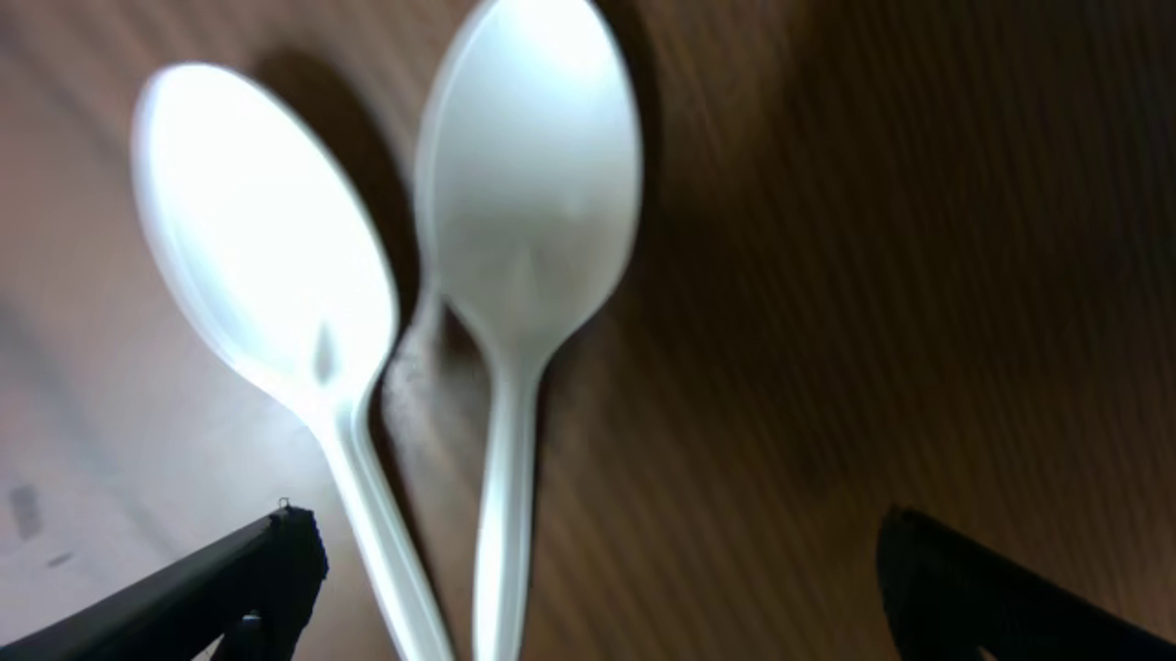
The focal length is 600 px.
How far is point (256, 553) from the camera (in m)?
0.080
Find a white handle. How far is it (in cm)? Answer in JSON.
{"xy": [508, 483], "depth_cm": 13.2}
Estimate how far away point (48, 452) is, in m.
0.129
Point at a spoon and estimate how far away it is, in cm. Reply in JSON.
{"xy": [271, 265], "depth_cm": 10.9}
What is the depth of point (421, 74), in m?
0.105
